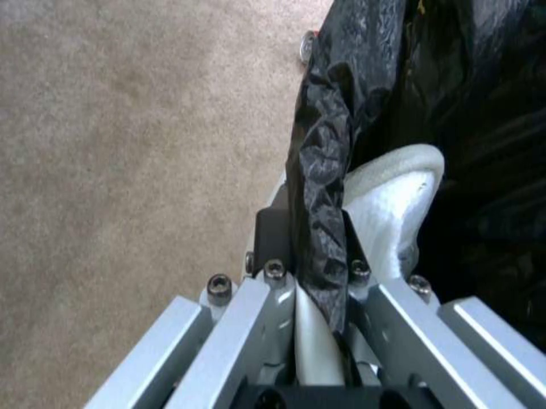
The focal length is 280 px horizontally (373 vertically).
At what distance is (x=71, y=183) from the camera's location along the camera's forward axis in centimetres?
40.8

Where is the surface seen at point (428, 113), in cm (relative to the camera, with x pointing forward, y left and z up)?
(15.0, -8.5, 3.7)

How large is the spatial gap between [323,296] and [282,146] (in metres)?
0.475

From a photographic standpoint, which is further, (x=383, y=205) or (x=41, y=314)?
(x=41, y=314)

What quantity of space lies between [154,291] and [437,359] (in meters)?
0.392

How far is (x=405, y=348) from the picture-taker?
0.258 ft

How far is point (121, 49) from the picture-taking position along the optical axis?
0.511 metres

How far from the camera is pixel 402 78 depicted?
0.151m

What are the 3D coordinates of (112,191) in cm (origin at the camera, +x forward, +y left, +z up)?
(42.2, 24.4, 1.4)

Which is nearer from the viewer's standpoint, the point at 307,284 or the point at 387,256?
the point at 307,284

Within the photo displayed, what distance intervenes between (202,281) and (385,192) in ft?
1.092

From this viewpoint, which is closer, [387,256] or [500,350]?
[500,350]

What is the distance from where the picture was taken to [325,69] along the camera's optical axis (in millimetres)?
131

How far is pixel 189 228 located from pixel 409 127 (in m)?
0.357

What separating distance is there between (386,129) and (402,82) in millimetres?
21

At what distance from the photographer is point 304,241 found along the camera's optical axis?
0.346ft

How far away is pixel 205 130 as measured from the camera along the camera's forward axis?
1.669ft

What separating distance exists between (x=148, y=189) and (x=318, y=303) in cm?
40.4

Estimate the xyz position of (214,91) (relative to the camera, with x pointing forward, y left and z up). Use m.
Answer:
(0.546, 0.113, 0.166)

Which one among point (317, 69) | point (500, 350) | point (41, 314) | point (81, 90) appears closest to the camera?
point (500, 350)

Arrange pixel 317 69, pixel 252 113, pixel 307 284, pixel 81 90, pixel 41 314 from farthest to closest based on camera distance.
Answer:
pixel 252 113
pixel 81 90
pixel 41 314
pixel 317 69
pixel 307 284

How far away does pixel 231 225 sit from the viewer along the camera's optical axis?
468mm

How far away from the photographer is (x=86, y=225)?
39.5cm
